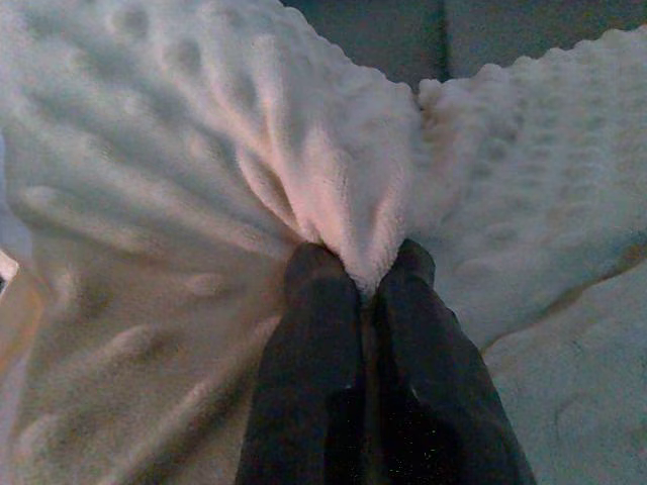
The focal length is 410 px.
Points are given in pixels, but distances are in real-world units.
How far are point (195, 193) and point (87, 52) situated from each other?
47 mm

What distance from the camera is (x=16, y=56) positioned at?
0.103 meters

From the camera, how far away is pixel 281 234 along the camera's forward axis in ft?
0.329

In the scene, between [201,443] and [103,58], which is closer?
[201,443]

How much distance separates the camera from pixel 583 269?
0.332 feet

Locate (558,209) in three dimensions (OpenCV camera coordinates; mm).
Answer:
(64, -9, 115)

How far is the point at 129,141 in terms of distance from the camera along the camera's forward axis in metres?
0.103

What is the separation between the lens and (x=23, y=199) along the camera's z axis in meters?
0.093

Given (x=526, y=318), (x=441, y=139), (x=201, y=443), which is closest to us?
(x=201, y=443)

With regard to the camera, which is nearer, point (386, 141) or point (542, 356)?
point (542, 356)

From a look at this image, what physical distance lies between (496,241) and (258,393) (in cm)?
7.4

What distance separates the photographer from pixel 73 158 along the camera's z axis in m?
0.099

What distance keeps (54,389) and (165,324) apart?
0.069 ft

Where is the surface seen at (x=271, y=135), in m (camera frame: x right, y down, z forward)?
(-0.014, -0.026, 0.100)

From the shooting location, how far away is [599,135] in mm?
138

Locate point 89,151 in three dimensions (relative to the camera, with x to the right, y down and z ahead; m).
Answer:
(-0.059, -0.023, 0.100)

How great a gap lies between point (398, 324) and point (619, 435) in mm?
47

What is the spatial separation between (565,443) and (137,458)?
74 millimetres

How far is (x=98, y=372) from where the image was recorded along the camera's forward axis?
0.244ft

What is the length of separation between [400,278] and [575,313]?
46 mm

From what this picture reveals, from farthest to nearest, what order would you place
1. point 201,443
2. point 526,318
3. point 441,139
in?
point 441,139
point 526,318
point 201,443

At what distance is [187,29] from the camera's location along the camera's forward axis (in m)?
0.107
